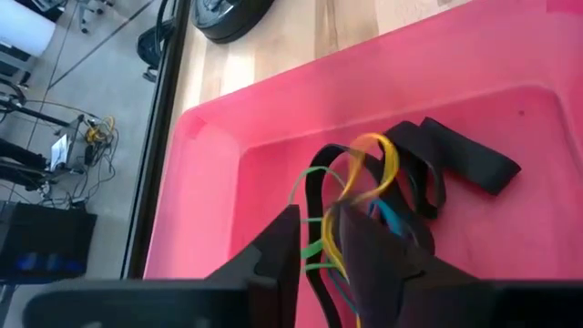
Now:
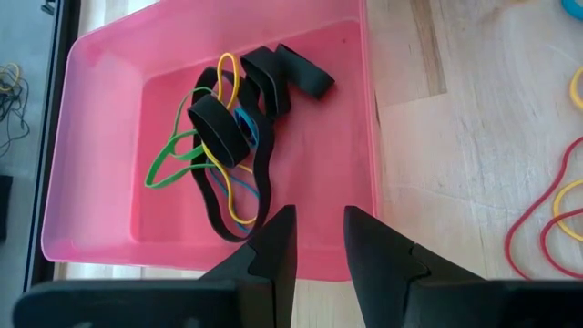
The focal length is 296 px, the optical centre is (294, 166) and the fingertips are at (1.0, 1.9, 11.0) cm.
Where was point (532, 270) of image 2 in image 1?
out of view
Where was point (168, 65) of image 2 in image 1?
[271, 135]
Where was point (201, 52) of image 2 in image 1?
[311, 123]
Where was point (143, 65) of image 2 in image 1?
[243, 136]
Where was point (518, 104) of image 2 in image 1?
out of view
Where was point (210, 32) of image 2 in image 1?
[325, 103]
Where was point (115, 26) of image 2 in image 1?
[220, 101]
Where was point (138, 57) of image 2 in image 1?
[239, 129]
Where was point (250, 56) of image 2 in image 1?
[394, 135]
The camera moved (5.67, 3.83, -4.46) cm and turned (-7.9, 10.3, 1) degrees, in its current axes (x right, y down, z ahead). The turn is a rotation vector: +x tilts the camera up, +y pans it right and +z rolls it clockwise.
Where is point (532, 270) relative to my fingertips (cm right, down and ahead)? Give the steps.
In image 1: out of view, so can't triangulate
Depth by eye ≈ 15.2 cm
Right of the camera ≈ 12.4 cm
Down from the camera ≈ 5.4 cm
From the fingertips = (right, down, depth) - fingertips = (12.4, 5.4, 15.2) - (1.0, 1.9, 11.0) = (11.4, 3.5, 4.2) cm
Between the fingers? no
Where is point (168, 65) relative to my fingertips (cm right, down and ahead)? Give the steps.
In image 1: (271, 135)
Lens distortion: small
With the camera's turn undone = (271, 135) rotated by (7.9, -10.3, -1) degrees = (214, 92)
Shift in x = 214 - 168 = 46 px
Pixels from centre = 214 - 294 = -80 px
Depth = (focal length · move right - pixels from centre · move ahead) / shift = (296 · 5.67 - (-80) · (-4.46)) / 46 = (1678.32 - 356.8) / 46 = 1321.52 / 46 = 28.7 cm
Right of the camera = (x - centre x) · depth / focal length = (168 - 294) · 28.7 / 296 = -12.2 cm
Down from the camera = (y - centre y) · depth / focal length = (65 - 166) · 28.7 / 296 = -9.8 cm
From the fingertips = (right, down, depth) - fingertips = (-12.2, -9.8, 28.7) - (1.0, 1.9, 11.0) = (-13.2, -11.7, 17.7) cm
Between the fingers? no
